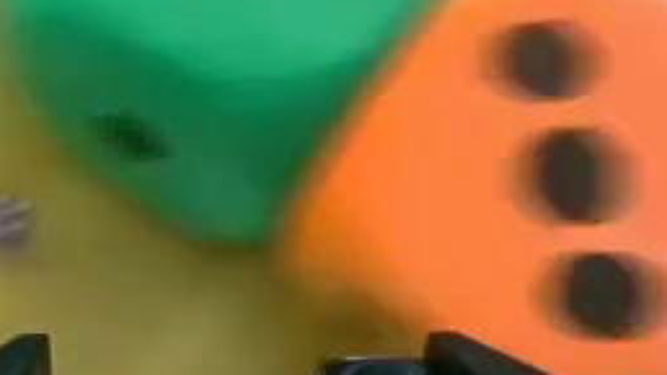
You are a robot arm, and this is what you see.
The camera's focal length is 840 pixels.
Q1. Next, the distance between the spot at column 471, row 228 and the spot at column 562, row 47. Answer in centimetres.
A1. ~4.1 centimeters

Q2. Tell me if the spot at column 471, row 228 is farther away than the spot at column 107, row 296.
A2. no

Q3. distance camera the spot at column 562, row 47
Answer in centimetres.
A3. ~17.0 centimeters

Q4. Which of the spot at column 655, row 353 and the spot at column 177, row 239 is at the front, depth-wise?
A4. the spot at column 655, row 353

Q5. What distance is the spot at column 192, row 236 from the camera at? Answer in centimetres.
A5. ~23.0 centimeters

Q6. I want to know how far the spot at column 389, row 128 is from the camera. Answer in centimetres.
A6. ~16.5 centimeters

